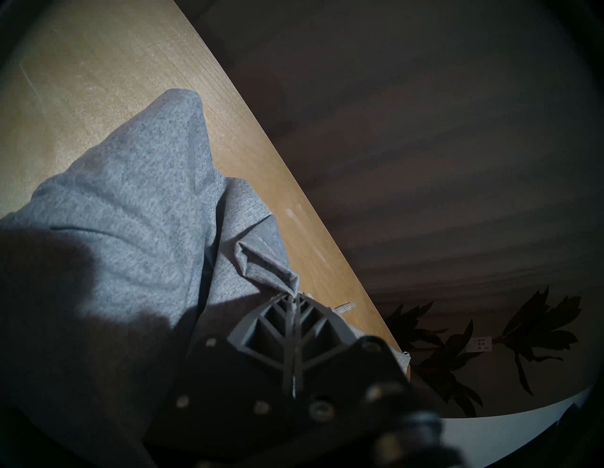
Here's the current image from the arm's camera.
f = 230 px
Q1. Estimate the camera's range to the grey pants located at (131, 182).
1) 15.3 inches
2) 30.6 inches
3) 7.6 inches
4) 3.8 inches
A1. 4

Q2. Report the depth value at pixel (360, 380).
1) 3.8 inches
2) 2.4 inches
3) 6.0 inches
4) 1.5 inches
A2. 2

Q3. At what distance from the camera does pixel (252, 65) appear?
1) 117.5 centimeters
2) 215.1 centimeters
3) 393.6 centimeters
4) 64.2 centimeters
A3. 4

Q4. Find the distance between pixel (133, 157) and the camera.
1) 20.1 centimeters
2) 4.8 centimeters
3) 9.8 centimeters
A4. 3

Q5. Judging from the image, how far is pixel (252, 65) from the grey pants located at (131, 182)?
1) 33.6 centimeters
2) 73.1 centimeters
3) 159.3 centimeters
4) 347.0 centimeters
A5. 2

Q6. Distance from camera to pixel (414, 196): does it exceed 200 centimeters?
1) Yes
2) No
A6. 2

